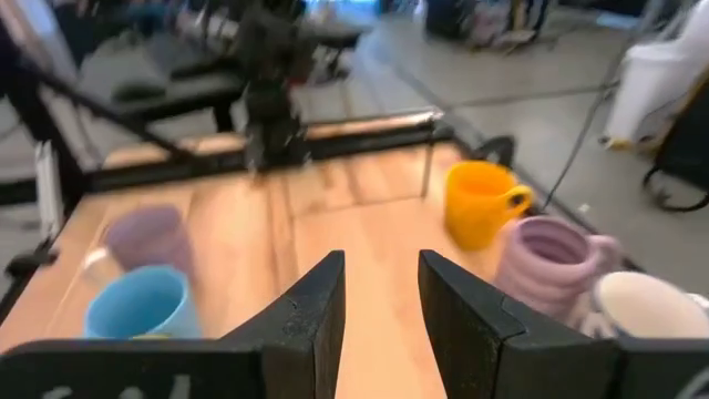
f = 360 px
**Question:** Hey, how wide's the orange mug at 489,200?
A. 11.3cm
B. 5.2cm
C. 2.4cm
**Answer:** A

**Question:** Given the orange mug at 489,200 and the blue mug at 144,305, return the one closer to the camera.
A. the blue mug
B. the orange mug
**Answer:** A

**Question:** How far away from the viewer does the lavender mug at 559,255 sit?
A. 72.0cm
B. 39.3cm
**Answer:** B

